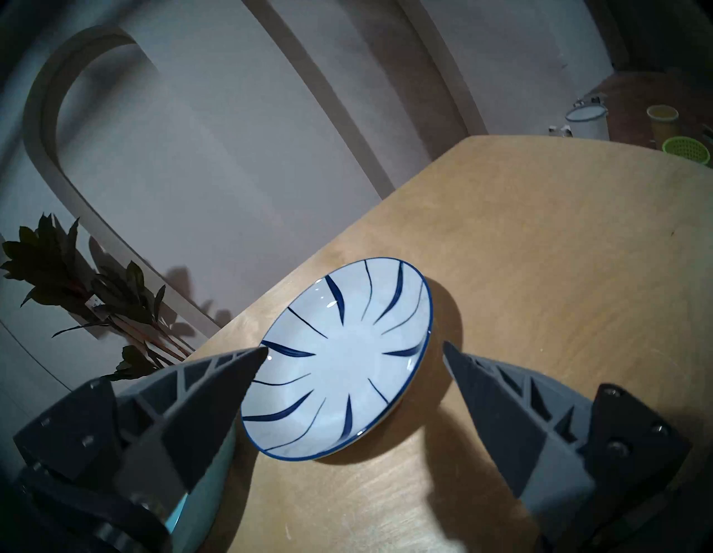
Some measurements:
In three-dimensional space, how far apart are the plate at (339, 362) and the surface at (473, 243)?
7.1 inches
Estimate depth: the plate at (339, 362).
10.1 inches
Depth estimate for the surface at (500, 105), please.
58.5 inches
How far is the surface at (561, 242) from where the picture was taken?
8.2 inches
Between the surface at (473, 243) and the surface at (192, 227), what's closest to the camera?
The surface at (473, 243)
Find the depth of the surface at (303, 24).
48.9 inches
